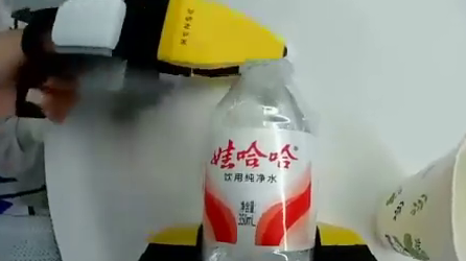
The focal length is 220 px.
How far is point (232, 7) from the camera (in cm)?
20.4
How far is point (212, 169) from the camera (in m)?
0.087
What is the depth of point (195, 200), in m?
0.134
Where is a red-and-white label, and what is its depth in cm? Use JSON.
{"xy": [258, 204], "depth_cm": 7.7}
